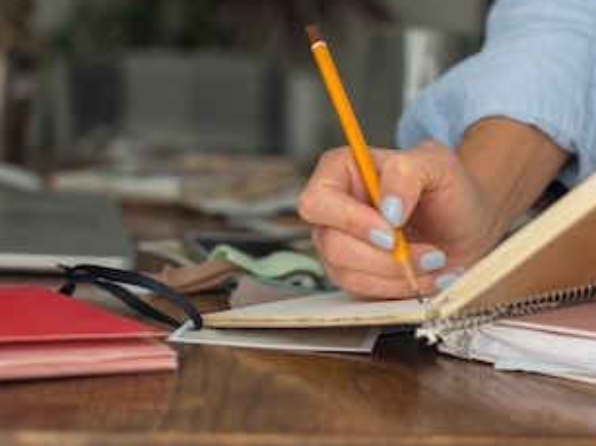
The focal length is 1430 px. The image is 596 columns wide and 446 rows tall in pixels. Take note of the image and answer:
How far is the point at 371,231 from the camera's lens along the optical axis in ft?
2.49

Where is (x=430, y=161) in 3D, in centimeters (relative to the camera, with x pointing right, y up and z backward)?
(7, 3, -81)

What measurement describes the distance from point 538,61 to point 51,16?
15.5ft

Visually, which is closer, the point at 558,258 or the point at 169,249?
the point at 558,258

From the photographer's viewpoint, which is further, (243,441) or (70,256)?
(70,256)

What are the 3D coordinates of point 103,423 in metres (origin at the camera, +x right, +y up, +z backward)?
(-0.07, -0.08, -0.55)

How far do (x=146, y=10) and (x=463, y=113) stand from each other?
4403 mm

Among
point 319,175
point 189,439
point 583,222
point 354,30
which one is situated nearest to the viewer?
point 189,439

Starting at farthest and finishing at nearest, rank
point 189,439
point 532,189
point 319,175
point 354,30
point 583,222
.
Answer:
point 354,30 → point 532,189 → point 319,175 → point 583,222 → point 189,439

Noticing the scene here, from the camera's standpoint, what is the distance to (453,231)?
2.82 ft

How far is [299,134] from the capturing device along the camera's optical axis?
3.62 metres

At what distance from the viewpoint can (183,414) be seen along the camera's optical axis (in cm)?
57

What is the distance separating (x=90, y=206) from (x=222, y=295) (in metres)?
0.42

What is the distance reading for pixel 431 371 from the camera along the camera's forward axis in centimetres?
68

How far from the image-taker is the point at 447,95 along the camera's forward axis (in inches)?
40.5

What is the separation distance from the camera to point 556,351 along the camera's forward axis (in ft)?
2.23

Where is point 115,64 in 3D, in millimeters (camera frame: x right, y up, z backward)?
(-445, 387, -3518)

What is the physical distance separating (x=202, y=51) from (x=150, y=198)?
12.2 feet

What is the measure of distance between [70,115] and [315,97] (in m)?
0.67

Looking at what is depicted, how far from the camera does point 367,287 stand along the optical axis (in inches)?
31.2

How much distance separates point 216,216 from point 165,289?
711 mm

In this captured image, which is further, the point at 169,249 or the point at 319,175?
the point at 169,249

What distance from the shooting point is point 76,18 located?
533 cm
